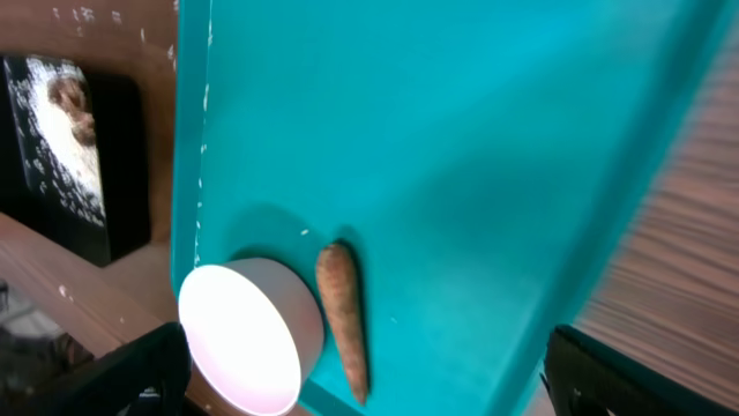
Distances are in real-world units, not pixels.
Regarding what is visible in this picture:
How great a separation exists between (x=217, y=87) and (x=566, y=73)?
24.0cm

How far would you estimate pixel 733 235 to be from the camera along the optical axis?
6.38 inches

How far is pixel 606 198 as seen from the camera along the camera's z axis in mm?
177

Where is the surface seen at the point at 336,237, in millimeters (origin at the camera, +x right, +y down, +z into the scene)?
(-21, 22, 264)

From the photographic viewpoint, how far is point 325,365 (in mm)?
300

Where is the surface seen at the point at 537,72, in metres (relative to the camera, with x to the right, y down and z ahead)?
(0.084, -0.066, 0.183)

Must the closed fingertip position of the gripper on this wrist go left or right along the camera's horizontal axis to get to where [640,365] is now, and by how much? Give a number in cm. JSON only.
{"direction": "right", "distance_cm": 5.2}

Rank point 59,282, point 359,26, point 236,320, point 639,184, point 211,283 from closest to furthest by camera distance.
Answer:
point 639,184, point 359,26, point 211,283, point 236,320, point 59,282

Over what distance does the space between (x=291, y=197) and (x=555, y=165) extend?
17.6 centimetres

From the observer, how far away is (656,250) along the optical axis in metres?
0.176

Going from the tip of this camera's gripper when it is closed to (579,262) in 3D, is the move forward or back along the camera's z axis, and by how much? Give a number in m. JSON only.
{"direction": "forward", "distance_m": 0.093}

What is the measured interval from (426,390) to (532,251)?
0.125 meters

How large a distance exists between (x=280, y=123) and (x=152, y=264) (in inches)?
9.45

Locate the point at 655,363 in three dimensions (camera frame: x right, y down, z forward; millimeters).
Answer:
(146, 79, 187)

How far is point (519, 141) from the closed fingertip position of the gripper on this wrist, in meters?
0.145

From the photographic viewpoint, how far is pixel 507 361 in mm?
223

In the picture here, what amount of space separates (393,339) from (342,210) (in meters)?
0.096

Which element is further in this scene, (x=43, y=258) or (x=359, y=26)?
(x=43, y=258)

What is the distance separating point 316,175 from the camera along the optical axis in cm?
26.1

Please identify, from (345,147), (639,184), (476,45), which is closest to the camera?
(639,184)

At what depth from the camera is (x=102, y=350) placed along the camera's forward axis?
50.6 cm

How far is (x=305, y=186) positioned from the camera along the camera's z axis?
10.59 inches

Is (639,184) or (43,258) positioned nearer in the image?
(639,184)

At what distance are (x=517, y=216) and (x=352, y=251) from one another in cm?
11.1

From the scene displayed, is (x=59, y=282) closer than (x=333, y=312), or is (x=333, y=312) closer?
(x=333, y=312)

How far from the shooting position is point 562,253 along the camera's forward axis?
0.195m

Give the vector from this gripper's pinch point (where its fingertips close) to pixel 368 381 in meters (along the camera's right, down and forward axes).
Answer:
(0.002, 0.097, 0.186)
